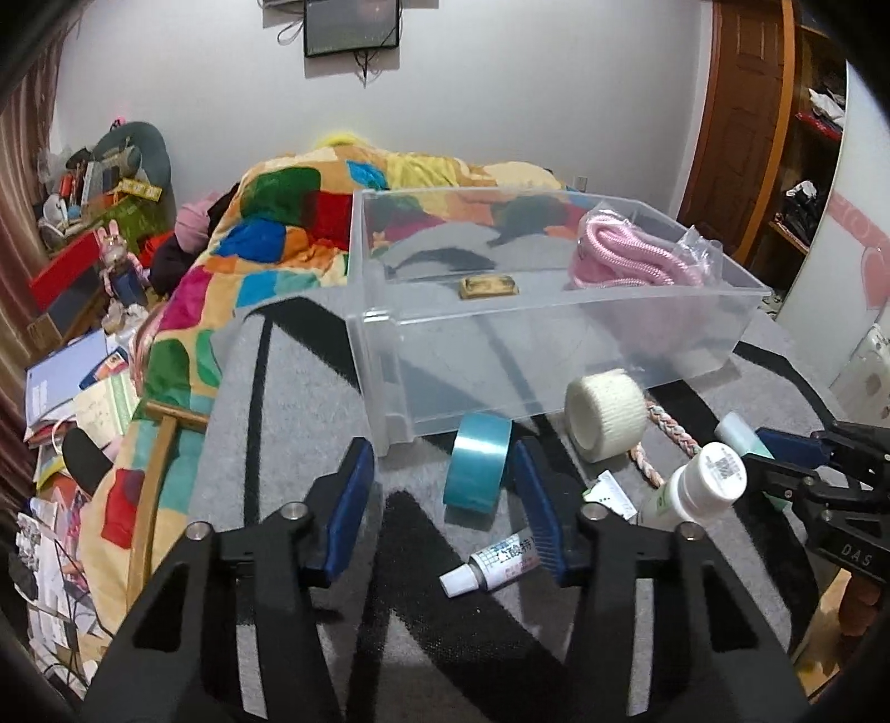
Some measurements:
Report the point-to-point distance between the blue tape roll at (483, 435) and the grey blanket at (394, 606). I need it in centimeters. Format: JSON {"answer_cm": 7.3}
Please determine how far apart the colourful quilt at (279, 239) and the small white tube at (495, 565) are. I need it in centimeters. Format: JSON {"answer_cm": 57.5}
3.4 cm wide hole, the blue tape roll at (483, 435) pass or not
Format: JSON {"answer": true}
